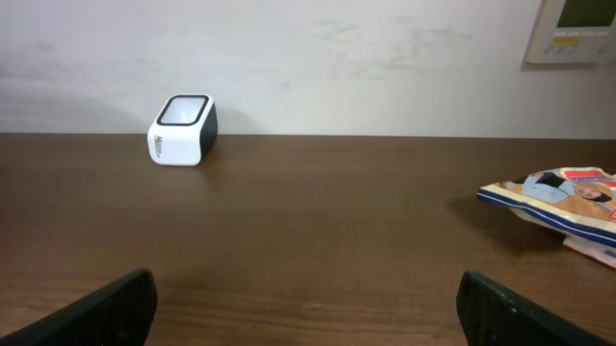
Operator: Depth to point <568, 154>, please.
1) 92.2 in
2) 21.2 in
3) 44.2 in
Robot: 2
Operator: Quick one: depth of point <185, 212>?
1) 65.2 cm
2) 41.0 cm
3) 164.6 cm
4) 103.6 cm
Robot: 2
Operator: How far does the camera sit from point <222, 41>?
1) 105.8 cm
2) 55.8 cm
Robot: 2
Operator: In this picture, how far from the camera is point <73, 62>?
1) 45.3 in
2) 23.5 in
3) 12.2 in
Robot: 2
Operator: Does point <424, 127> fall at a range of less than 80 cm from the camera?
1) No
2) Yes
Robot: 2
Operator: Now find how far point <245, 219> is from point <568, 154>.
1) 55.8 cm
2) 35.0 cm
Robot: 1
